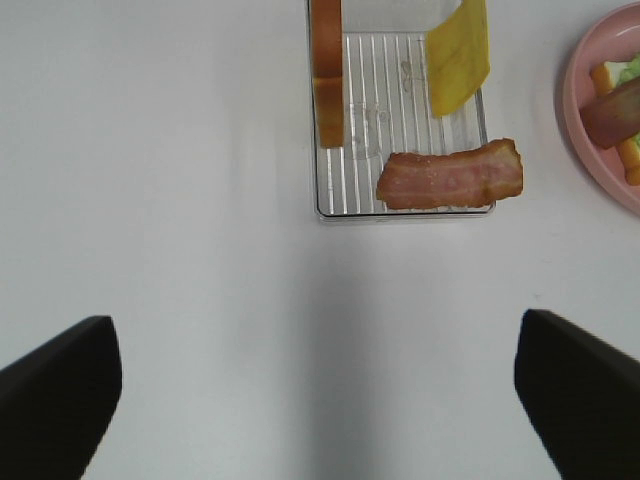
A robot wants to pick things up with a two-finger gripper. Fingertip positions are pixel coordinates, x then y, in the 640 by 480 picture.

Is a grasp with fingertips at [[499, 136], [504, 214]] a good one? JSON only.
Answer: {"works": true}

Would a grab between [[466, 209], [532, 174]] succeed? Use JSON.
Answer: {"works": true}

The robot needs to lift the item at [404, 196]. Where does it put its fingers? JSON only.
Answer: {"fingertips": [[492, 131], [508, 217]]}

